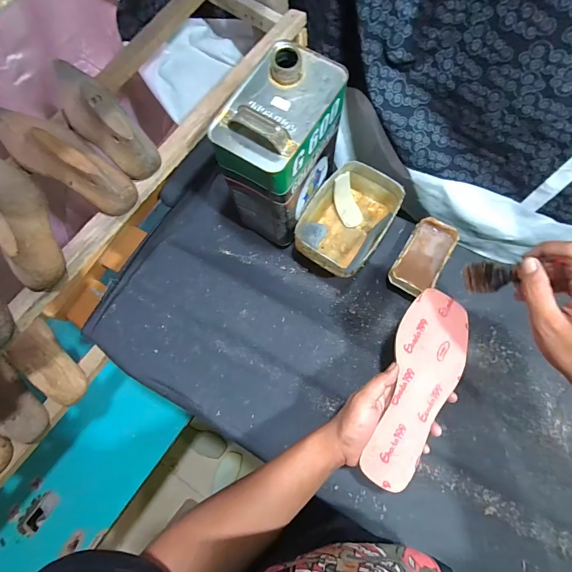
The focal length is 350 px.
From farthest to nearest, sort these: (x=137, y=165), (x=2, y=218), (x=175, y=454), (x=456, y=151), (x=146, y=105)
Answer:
(x=175, y=454), (x=146, y=105), (x=456, y=151), (x=137, y=165), (x=2, y=218)

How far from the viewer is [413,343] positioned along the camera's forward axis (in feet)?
1.452

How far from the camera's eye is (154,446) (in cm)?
76.3

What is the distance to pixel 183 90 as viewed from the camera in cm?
72.2

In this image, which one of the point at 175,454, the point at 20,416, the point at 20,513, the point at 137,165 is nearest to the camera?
the point at 137,165

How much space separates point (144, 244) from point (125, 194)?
8.80 inches

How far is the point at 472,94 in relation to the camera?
1.798 ft

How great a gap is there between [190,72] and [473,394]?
2.678 ft

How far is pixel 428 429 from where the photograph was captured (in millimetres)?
415

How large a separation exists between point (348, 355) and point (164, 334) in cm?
30.3

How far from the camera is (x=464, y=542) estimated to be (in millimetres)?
475

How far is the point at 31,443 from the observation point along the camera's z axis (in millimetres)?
547

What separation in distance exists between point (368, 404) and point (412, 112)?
0.521m

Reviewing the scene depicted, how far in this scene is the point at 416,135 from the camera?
0.652 meters

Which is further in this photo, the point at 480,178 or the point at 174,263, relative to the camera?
the point at 480,178

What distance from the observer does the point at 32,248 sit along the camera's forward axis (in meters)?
0.383

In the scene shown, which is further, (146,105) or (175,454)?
(175,454)

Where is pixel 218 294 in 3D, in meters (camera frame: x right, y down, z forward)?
(-0.114, 0.015, 0.586)

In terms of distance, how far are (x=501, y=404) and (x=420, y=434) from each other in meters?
0.201

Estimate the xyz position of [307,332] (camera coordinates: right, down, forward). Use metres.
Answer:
(0.035, 0.076, 0.568)

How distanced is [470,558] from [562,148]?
60.8 centimetres

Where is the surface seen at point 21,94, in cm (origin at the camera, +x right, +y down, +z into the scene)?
(-58.2, -42.1, 76.9)

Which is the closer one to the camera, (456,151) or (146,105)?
(456,151)
